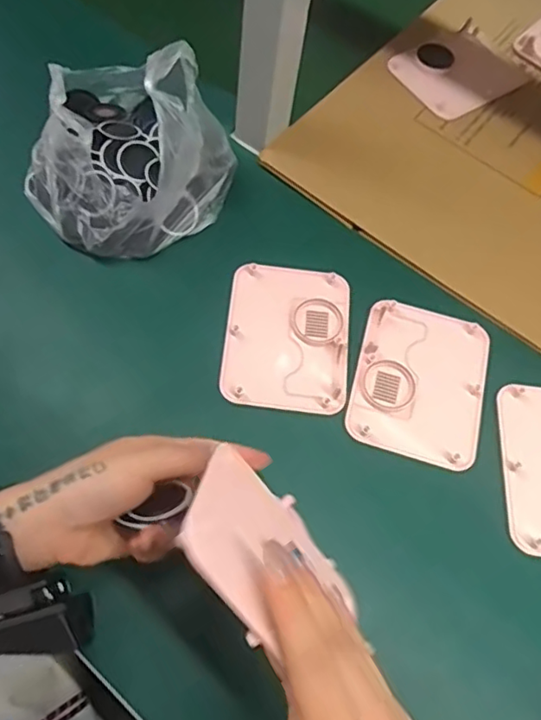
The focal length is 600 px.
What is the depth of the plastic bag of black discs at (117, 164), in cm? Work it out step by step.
Endpoints: (153, 52), (153, 255)
Physical size ≈ 17.1 cm
Apparent size = 255 − 52 = 203 px
Depth = focal length × physical size / apparent size = 600 × 17.1 / 203 = 50.5 cm
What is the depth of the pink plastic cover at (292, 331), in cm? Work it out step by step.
Endpoints: (284, 267), (284, 411)
Physical size ≈ 11.6 cm
Apparent size = 411 − 267 = 144 px
Depth = focal length × physical size / apparent size = 600 × 11.6 / 144 = 48.3 cm
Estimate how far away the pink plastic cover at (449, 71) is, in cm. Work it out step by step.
Endpoints: (387, 62), (528, 79)
Physical size ≈ 14.6 cm
Apparent size = √((528 − 387)² + (79 − 62)²) = 142 px
Depth = focal length × physical size / apparent size = 600 × 14.6 / 142 = 61.7 cm
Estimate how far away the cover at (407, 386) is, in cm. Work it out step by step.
Endpoints: (440, 314), (405, 457)
Physical size ≈ 11.5 cm
Apparent size = √((440 − 405)² + (457 − 314)²) = 147 px
Depth = focal length × physical size / apparent size = 600 × 11.5 / 147 = 46.9 cm
